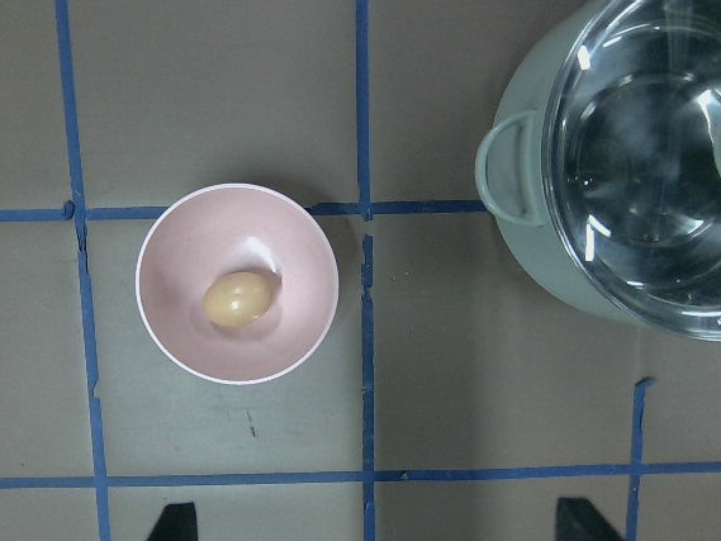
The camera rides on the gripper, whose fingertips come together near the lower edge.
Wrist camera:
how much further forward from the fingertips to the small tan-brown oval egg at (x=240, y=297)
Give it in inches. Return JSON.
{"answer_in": 12.1}

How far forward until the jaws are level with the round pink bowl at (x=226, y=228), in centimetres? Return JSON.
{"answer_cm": 33.2}

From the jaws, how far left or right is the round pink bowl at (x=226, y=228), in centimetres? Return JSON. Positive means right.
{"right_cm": -9.7}

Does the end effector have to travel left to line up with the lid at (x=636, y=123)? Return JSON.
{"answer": false}

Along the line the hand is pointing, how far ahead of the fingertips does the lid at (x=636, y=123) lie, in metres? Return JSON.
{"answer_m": 0.299}

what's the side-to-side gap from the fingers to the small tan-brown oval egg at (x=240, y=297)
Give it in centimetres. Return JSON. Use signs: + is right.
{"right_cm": -8.3}

